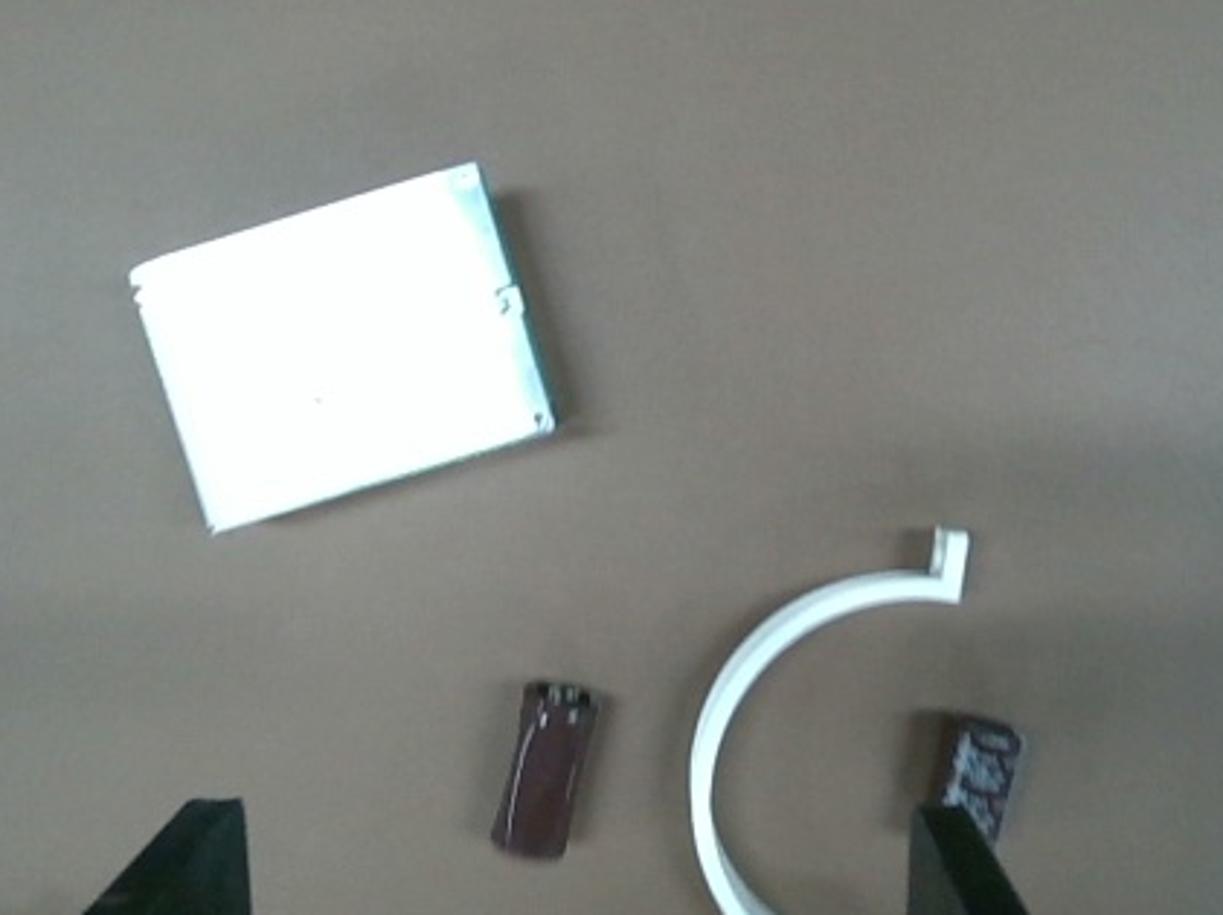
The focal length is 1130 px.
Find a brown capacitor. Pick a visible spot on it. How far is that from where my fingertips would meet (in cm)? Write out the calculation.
Where the fingertips would meet: pixel (577, 865), depth ≈ 16.4 cm
Brown capacitor: pixel (559, 710), depth ≈ 42.2 cm
Ahead = object depth - fingertip depth = 42.2 - 16.4 = 25.8 cm
Right of the fingertips ≈ -2.3 cm
Down from the fingertips ≈ 3.9 cm
Straight-line distance = √(ahead² + right² + down²) = √(25.8² + (-2.3)² + 3.9²) = 26.2 cm
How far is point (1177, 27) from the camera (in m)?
0.42
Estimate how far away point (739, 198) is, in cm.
43.1
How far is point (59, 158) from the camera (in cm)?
43.4
